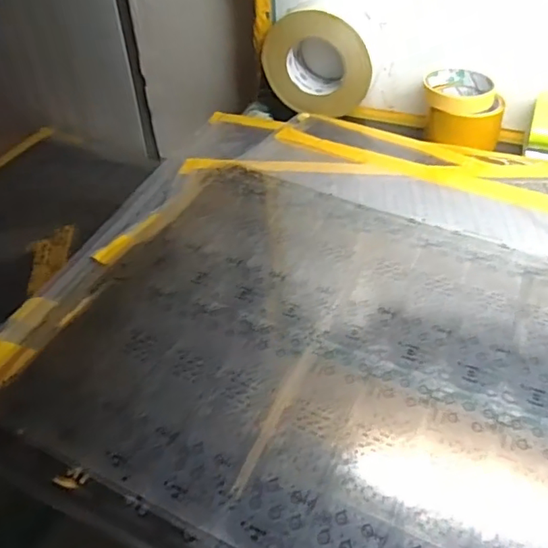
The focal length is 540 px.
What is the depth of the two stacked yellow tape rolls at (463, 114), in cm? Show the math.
Opposite edges: (463, 68), (464, 146)
Actual span ≈ 9.6 cm
Apparent span = √((464 − 463)² + (146 − 68)²) = 78 px
Distance from the camera = focal length × actual span ÷ apparent span = 540 × 9.6 ÷ 78 = 66.5 cm
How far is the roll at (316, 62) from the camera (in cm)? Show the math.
Opposite edges: (260, 62), (371, 62)
Actual span ≈ 14.4 cm
Apparent span = 371 − 260 = 111 px
Distance from the camera = focal length × actual span ÷ apparent span = 540 × 14.4 ÷ 111 = 70.1 cm
